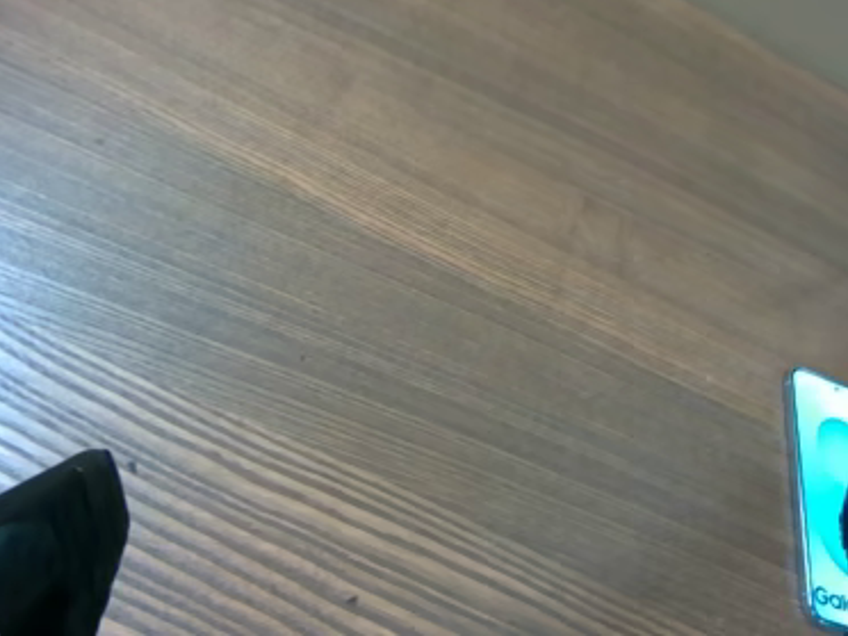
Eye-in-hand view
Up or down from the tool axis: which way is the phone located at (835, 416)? down
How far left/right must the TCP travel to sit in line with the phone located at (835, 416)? right: 21.1 cm
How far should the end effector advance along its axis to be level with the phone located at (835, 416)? approx. 28.3 cm
